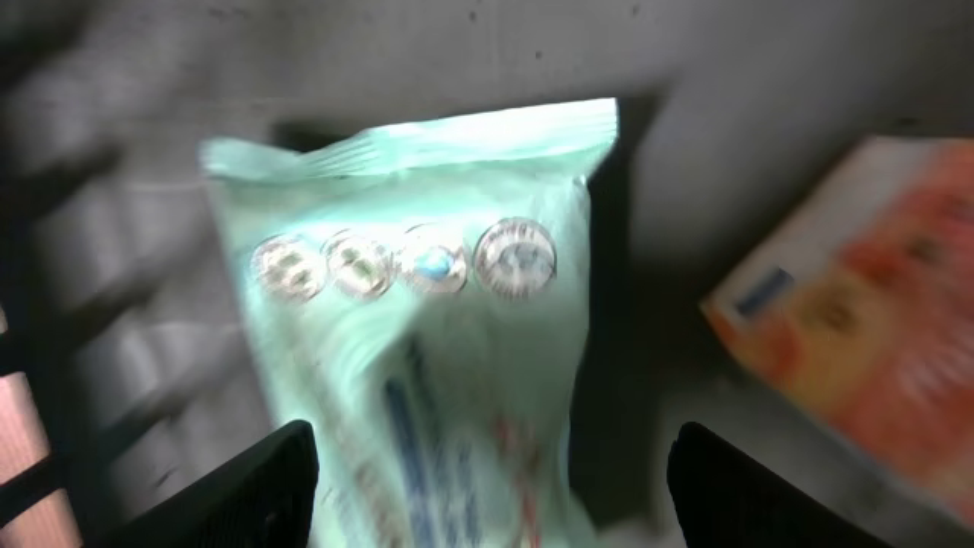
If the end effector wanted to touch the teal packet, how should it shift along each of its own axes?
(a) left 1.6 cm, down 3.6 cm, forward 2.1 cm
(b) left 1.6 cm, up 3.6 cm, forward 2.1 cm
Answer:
b
